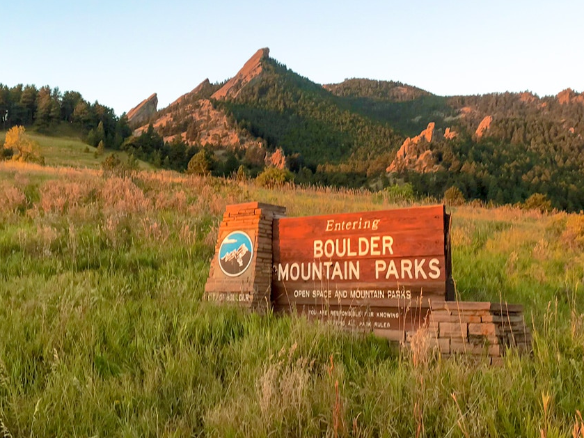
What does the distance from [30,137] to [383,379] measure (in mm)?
74413

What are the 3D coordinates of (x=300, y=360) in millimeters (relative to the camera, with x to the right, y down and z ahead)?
(50, 938, 3145)

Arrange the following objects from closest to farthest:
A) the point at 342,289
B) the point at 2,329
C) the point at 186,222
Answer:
1. the point at 2,329
2. the point at 342,289
3. the point at 186,222

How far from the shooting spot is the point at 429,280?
438 cm

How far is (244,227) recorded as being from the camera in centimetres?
547

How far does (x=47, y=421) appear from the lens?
2664 mm

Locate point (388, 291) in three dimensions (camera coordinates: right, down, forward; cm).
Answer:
(93, 70, 457)

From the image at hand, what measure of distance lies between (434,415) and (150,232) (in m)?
6.56

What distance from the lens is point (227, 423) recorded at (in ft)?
8.41

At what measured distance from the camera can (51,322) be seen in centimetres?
405

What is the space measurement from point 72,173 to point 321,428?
18.5m

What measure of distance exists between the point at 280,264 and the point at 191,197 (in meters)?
8.44

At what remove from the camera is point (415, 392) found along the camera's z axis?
2.83 meters

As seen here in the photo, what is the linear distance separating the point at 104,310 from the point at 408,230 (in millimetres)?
3033

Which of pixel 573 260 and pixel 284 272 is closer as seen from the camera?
pixel 284 272

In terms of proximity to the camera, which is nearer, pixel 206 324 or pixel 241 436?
pixel 241 436

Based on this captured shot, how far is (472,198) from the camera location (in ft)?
251

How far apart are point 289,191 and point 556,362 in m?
15.2

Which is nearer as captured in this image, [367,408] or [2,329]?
[367,408]

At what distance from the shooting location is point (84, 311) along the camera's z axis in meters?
4.33

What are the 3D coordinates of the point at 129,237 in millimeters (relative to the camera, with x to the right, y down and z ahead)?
(-2865, 315, 7971)

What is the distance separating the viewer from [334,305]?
190 inches

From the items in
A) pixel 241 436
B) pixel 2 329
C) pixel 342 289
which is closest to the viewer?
pixel 241 436
